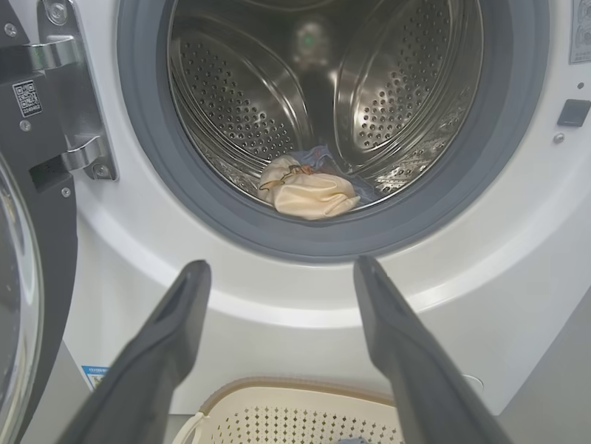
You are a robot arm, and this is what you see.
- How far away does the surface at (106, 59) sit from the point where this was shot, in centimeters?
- Estimated at 25.8 centimeters.
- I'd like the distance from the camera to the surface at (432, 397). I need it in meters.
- Somewhere near 0.064 meters.
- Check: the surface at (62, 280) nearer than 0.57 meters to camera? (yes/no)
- Yes
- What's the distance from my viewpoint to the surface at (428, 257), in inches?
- 14.8 inches, roughly.
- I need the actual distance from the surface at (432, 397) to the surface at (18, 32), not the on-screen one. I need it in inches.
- About 10.9 inches, straight-line.
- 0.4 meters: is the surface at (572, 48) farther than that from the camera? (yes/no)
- No
